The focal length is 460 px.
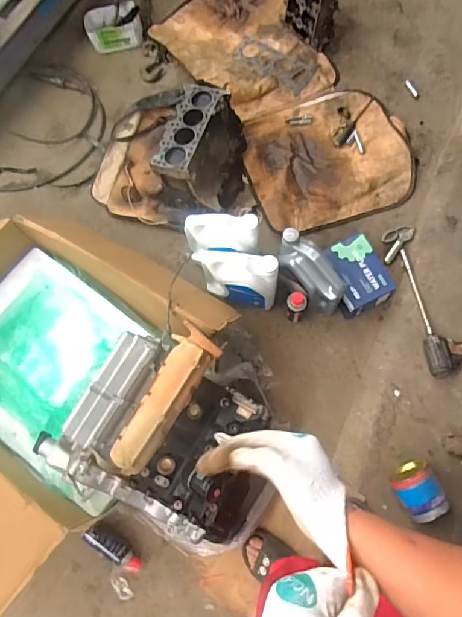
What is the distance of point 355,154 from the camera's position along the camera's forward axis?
164.5 centimetres

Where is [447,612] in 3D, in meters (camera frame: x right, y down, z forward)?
(0.175, 0.245, 0.370)

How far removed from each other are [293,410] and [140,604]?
2.322 feet

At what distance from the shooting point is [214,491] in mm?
1107

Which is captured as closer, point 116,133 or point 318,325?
point 318,325

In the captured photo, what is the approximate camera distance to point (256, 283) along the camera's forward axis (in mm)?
1288

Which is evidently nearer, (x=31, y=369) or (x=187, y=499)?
(x=187, y=499)

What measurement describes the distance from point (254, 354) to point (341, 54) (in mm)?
1218

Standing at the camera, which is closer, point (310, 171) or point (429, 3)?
point (310, 171)

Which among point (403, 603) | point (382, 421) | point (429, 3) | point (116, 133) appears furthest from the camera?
point (429, 3)

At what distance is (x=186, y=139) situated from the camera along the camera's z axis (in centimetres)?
143.3

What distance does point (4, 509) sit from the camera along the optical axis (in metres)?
1.079

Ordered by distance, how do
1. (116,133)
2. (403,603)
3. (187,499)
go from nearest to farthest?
(403,603)
(187,499)
(116,133)

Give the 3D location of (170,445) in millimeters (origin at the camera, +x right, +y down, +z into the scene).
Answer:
(-154, 346, 1163)

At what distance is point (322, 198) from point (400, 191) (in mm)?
270

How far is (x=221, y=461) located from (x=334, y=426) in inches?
38.40

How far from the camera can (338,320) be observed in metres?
1.485

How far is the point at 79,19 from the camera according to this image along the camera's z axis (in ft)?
5.778

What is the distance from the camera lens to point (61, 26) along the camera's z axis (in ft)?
5.761

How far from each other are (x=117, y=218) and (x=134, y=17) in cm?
82.4

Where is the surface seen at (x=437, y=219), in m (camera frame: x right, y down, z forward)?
(0.690, -0.297, 1.532)

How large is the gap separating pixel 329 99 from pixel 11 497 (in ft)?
5.335

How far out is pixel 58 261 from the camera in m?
1.360
